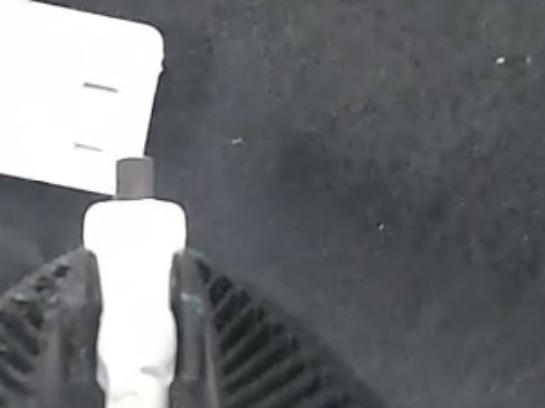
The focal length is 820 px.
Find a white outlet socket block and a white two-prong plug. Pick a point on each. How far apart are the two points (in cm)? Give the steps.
White outlet socket block: pixel (15, 89), depth ≈ 14.4 cm
White two-prong plug: pixel (136, 324), depth ≈ 12.6 cm
Offset in the image plane ≈ 4.4 cm
Depth offset = 14.4 - 12.6 = 1.8 cm
Total distance = sqrt(offset in the image plane^2 + depth offset^2) = sqrt(4.4^2 + 1.8^2) = 4.8 cm
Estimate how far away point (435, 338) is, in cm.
18.2
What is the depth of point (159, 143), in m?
0.168
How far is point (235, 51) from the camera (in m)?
0.160
